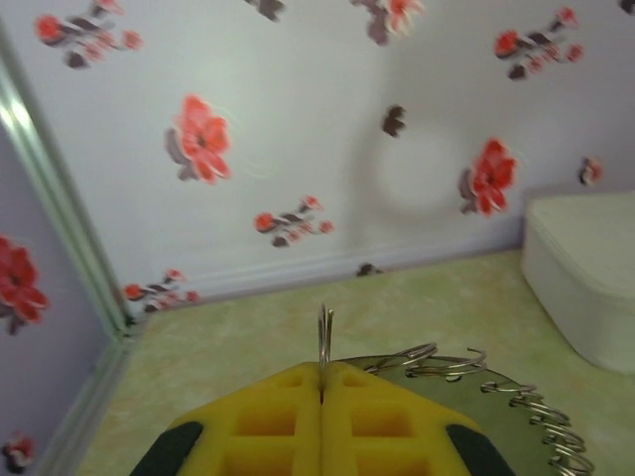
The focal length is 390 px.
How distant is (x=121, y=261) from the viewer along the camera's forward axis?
1.964ft

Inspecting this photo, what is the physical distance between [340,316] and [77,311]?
1.230 feet

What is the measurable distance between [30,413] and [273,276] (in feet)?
1.139

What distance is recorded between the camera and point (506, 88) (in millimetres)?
529

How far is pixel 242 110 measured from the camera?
20.40 inches

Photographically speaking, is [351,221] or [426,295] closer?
[426,295]

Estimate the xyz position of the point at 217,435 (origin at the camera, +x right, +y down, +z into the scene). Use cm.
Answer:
(-1.6, 3.1, 6.1)

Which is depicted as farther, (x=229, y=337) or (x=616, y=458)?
(x=229, y=337)

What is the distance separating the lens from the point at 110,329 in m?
0.612

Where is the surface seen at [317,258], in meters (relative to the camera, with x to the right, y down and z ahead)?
(0.001, 0.033, 0.621)

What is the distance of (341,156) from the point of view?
55.4 centimetres

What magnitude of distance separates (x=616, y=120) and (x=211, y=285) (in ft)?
2.149

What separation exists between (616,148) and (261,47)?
534 millimetres

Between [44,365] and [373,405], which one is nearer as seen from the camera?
[373,405]

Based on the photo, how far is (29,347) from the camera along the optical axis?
1.498 feet

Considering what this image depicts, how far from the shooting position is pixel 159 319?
58.4cm

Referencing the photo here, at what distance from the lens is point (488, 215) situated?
1.995ft
